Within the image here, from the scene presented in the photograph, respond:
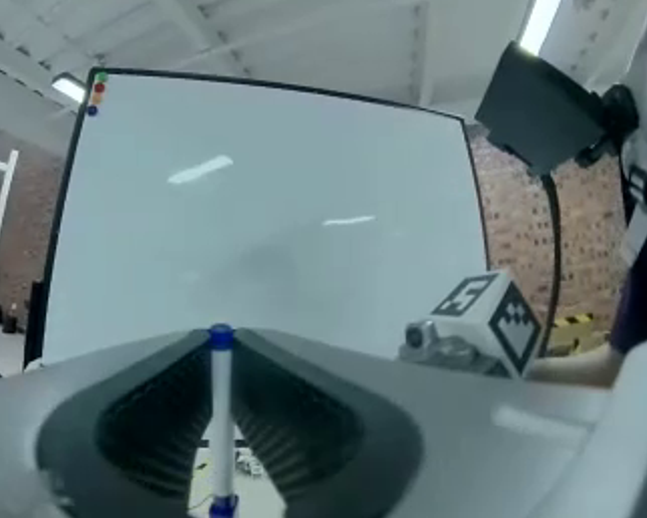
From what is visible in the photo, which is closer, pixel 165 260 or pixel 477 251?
pixel 165 260

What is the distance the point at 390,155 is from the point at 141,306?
2.403 feet

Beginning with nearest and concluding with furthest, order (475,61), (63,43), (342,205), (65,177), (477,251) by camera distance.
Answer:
(65,177), (342,205), (477,251), (63,43), (475,61)

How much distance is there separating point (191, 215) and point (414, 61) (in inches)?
97.04

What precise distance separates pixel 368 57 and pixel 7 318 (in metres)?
5.813

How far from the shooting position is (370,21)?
1.757 metres

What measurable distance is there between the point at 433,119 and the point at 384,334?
0.653 m

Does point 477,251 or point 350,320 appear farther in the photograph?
point 477,251

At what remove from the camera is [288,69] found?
2.171 meters

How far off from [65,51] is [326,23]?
202.6cm

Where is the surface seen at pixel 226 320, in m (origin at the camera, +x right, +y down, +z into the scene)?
(-0.193, 0.133, 0.622)

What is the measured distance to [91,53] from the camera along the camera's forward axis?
1438mm

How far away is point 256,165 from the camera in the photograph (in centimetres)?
67.3

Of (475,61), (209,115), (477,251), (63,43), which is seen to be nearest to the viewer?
(209,115)

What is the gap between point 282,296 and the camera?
67.8 centimetres

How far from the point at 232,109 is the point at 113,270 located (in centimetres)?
47.6

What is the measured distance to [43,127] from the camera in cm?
188.9

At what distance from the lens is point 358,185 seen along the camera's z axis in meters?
0.785

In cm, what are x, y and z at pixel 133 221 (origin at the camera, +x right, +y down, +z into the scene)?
(-39.0, -6.3, 54.8)

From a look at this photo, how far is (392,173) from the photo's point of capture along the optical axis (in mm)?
835

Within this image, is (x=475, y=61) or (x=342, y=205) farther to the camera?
(x=475, y=61)

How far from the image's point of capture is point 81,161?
0.496m

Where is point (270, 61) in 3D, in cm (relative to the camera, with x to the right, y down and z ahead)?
(-32.6, -152.8, 202.9)
